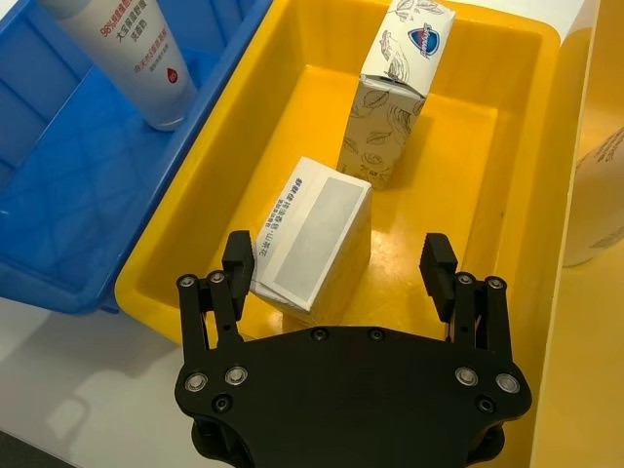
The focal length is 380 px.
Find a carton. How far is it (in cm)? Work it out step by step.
Position in the image: (404, 58)
Edges: (359, 77), (424, 102)
Apparent span = sqrt((424 - 359)^2 + (102 - 77)^2) = 70 px
Real span ≈ 3.1 cm
Depth = focal length * real span / apparent span = 380 * 3.1 / 70 = 16.8 cm
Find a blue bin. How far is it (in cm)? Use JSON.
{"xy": [88, 173], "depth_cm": 29.1}
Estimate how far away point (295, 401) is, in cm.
10.1
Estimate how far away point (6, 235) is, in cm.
27.7
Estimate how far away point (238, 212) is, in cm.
26.4
